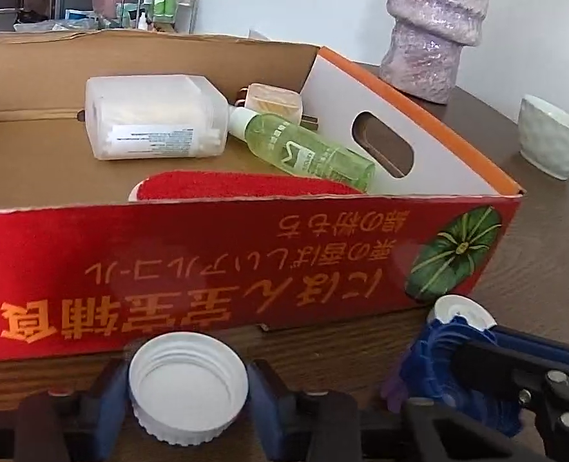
pixel (519, 328) observed depth (centimeters) = 24.8
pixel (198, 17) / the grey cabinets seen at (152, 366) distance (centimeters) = not in view
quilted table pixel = no quilted table visible
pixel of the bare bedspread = no bare bedspread in view
